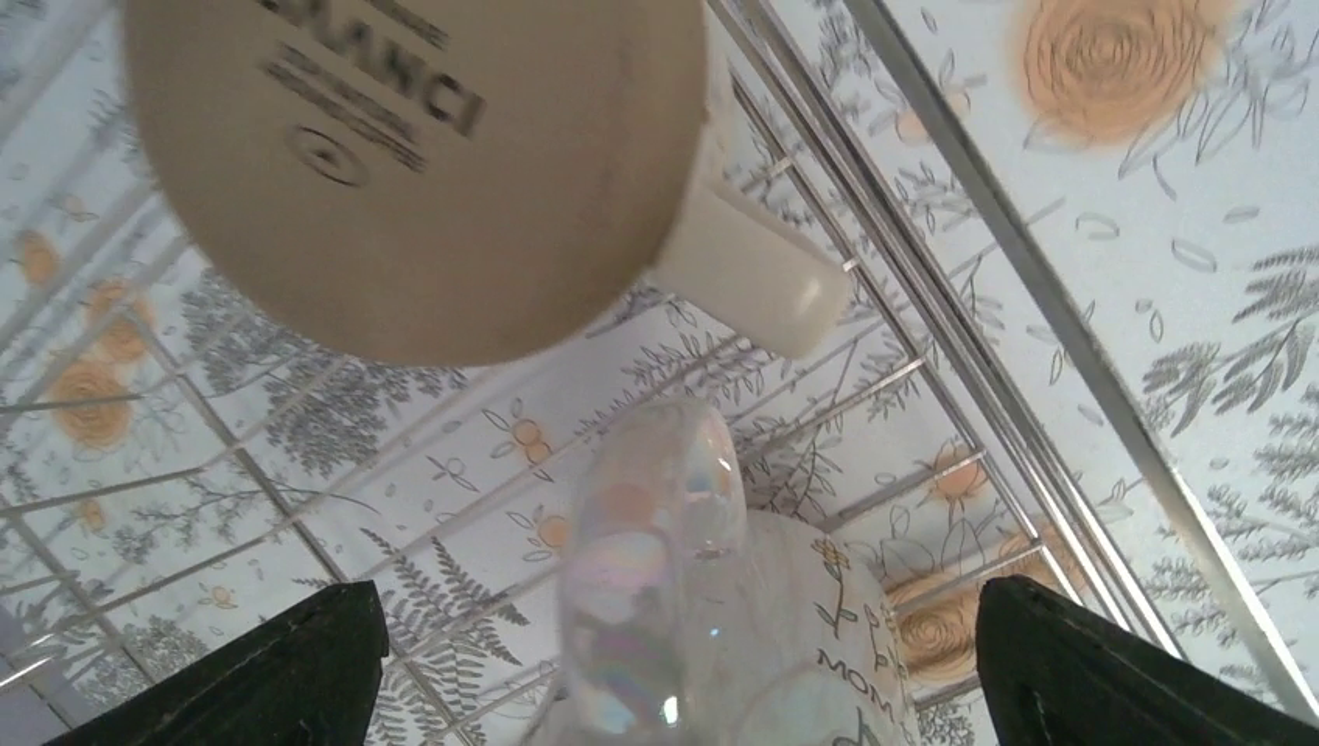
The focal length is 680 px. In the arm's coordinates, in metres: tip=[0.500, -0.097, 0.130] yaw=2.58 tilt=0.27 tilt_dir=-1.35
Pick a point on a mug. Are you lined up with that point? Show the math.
Mug: pixel (437, 162)
Spot straight below the gripper: (749, 391)
Offset right in the image ~ -0.036 m
Offset up in the image ~ 0.063 m
Image right, in the arm's axes = (cos(yaw), sin(yaw)) = (cos(2.58), sin(2.58)) = (-0.846, 0.533)
Image up, in the arm's axes = (-sin(yaw), cos(yaw)) = (-0.533, -0.846)
Move = offset right * image right + offset up * image up = -0.036 * (-0.846, 0.533) + 0.063 * (-0.533, -0.846) = (-0.003, -0.072) m
Target = tip + move = (0.500, -0.097) + (-0.003, -0.072) = (0.497, -0.169) m
Distance to move = sqrt((-0.003)**2 + (-0.072)**2) = 0.072 m
Lined up (within 0.02 m)? 0.072 >= 0.02, so no
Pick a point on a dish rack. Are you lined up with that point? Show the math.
Dish rack: pixel (817, 162)
Spot straight below the gripper: (749, 391)
Offset right in the image ~ 0.018 m
Offset up in the image ~ 0.067 m
Image right, in the arm's axes = (cos(yaw), sin(yaw)) = (cos(2.58), sin(2.58)) = (-0.846, 0.533)
Image up, in the arm's axes = (-sin(yaw), cos(yaw)) = (-0.533, -0.846)
Move = offset right * image right + offset up * image up = 0.018 * (-0.846, 0.533) + 0.067 * (-0.533, -0.846) = (-0.051, -0.047) m
Target = tip + move = (0.500, -0.097) + (-0.051, -0.047) = (0.449, -0.144) m
Distance to move = sqrt((-0.051)**2 + (-0.047)**2) = 0.069 m
Lined up (within 0.02 m)? 0.069 >= 0.02, so no
